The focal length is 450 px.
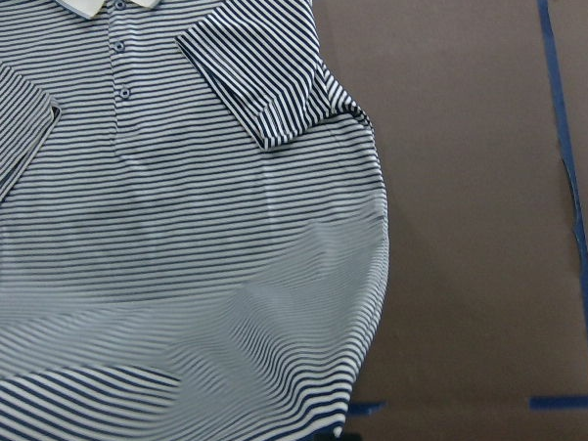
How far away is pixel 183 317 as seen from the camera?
1.262 feet

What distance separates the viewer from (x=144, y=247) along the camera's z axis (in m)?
0.42

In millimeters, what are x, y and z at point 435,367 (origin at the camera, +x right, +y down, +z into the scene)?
(123, 127, 392)

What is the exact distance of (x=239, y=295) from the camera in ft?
1.27

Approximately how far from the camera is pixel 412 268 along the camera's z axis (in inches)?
16.02

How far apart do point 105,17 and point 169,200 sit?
0.723ft

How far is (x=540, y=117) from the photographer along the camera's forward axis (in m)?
0.41

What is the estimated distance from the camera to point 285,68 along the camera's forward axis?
17.06 inches

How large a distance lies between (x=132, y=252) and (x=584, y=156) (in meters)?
0.42

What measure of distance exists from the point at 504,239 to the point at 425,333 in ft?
0.36

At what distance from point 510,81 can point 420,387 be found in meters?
0.29

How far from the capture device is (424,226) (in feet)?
1.35

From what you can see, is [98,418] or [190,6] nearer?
[98,418]

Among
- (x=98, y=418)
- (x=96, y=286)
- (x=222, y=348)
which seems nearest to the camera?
(x=98, y=418)

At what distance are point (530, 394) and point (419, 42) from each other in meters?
0.34

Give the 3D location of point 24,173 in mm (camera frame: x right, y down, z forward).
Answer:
(-267, -47, 451)

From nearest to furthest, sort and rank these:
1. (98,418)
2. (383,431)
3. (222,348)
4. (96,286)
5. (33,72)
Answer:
(98,418) → (222,348) → (383,431) → (96,286) → (33,72)

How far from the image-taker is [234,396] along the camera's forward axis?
27.7cm

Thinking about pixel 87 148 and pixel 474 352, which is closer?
pixel 474 352

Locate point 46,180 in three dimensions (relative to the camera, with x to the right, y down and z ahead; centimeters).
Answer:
(-24.3, -3.9, 44.6)

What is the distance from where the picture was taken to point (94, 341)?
370mm

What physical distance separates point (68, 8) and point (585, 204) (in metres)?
0.55

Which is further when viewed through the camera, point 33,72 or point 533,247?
point 33,72
